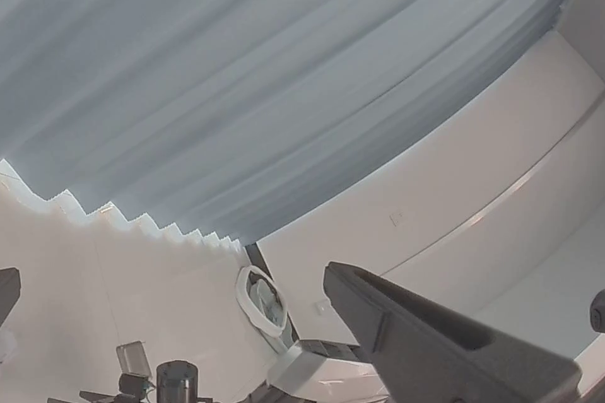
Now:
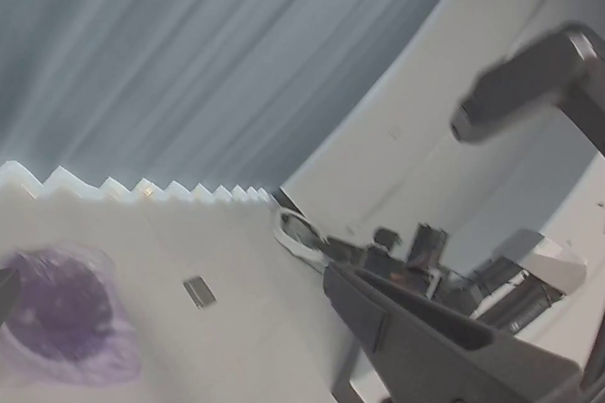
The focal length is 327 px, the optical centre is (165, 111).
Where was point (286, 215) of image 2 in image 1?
[254, 274]
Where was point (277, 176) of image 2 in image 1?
[256, 230]
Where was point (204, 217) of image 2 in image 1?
[166, 258]
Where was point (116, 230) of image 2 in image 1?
[51, 259]
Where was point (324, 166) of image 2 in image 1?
[309, 233]
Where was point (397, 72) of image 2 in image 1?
[417, 154]
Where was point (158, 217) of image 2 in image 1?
[111, 248]
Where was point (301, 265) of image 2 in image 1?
[258, 338]
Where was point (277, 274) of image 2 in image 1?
[229, 347]
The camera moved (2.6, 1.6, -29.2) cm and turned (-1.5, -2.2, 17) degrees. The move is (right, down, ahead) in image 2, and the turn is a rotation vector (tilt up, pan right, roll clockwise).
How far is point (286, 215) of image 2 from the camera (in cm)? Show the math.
In image 1: (254, 274)
Lens distortion: too large to triangulate
Depth ~ 203.8 cm
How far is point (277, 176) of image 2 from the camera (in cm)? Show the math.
In image 1: (256, 230)
Lens distortion: too large to triangulate
Depth ~ 206.3 cm
